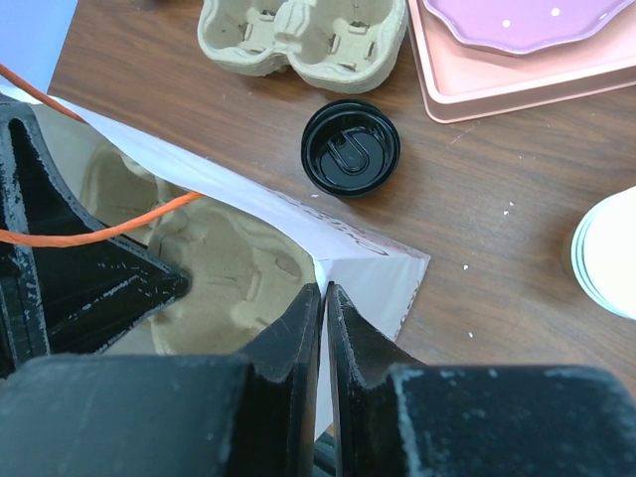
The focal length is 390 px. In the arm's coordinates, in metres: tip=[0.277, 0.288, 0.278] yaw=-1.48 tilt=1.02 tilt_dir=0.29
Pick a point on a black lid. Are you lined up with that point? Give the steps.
Black lid: at (350, 148)
Where the gripper would land if lowered vertically: (322, 291)
Offset right in the picture ≈ -0.043 m (measured in the arm's xy plane; from this camera angle, the point appears right of the landing spot)
Offset up in the picture ≈ 0.133 m
Picture right, in the arm's axes = (cos(yaw), sin(yaw)) = (cos(-1.48), sin(-1.48)) = (0.091, -0.996)
Picture up, in the arm's axes = (-sin(yaw), cos(yaw)) = (0.996, 0.091)
Move = offset right × picture right + offset up × picture up = -0.043 × (0.091, -0.996) + 0.133 × (0.996, 0.091) = (0.129, 0.055) m
Target = tip + move = (0.277, 0.288) + (0.129, 0.055) = (0.406, 0.343) m
Distance to move = √(0.129² + 0.055²) = 0.140 m
Lined up (within 0.02 m)? 0.140 ≥ 0.02, so no
